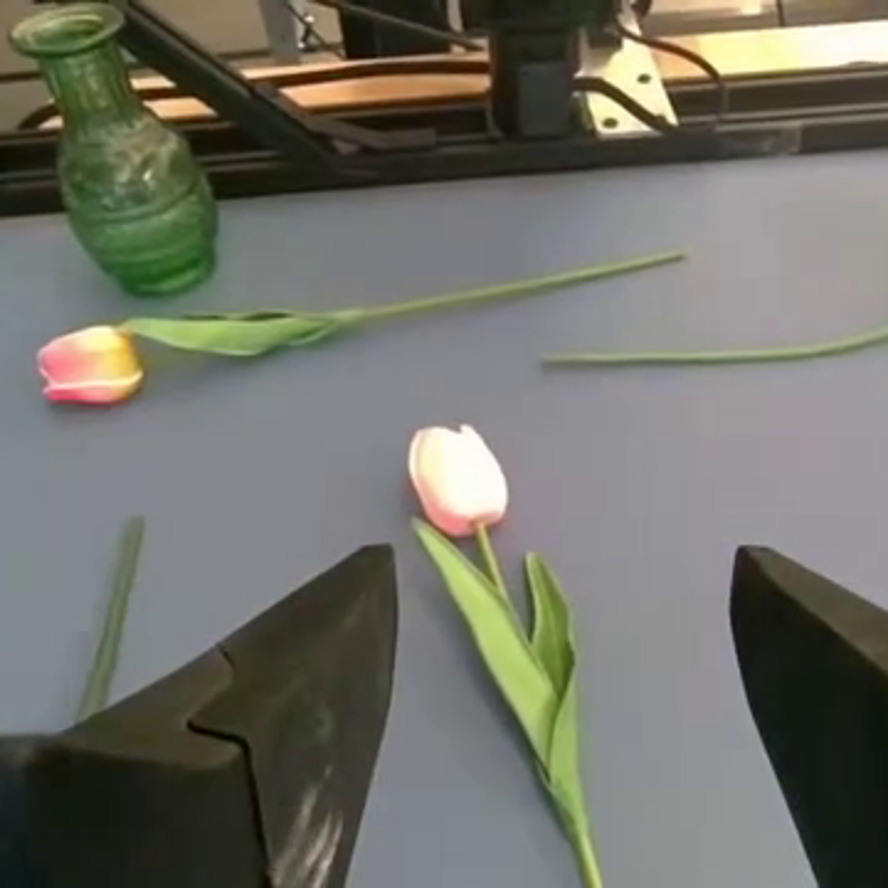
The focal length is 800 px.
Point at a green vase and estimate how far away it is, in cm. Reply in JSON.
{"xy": [129, 151], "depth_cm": 38.3}
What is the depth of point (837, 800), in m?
0.078
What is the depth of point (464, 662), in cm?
29.2
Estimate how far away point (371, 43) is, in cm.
62.5
